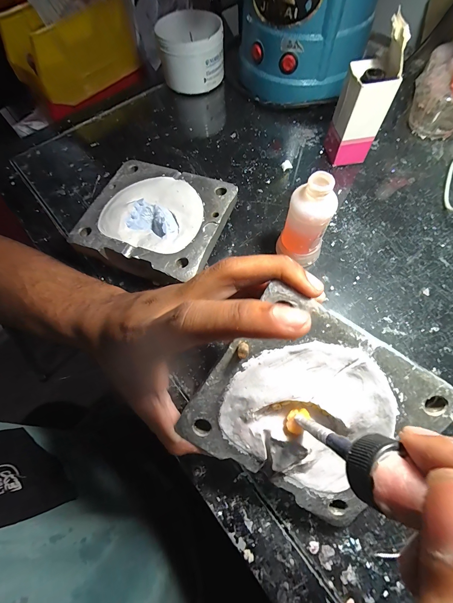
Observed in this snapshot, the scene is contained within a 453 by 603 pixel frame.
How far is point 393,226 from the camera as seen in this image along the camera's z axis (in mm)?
283

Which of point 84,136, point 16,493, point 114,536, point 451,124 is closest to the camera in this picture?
point 16,493

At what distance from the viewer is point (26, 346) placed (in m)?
1.021

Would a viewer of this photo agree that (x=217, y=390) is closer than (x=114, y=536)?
Yes

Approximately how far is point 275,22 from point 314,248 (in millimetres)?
280

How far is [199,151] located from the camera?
341 millimetres

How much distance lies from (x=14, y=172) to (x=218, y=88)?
31.1 centimetres

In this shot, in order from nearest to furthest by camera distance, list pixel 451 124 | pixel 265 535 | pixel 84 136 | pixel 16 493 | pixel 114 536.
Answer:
pixel 265 535, pixel 16 493, pixel 114 536, pixel 451 124, pixel 84 136

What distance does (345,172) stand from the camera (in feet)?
1.042

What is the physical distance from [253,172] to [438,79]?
222mm

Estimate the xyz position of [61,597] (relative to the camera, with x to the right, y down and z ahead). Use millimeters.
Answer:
(-119, 215, 190)

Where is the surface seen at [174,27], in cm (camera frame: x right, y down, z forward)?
(-6.9, -36.7, 35.1)

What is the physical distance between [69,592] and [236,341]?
23.5 cm

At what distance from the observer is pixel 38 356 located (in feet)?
3.346

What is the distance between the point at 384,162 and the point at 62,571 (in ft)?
1.670

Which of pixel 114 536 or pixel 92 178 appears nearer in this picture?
pixel 114 536

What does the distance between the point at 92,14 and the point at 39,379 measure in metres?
1.097

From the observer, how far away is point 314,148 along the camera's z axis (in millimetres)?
335

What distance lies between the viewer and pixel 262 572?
6.95 inches

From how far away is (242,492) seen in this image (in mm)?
195

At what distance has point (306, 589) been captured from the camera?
0.566 ft

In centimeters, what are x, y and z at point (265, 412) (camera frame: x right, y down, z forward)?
(2.3, 6.8, 16.0)
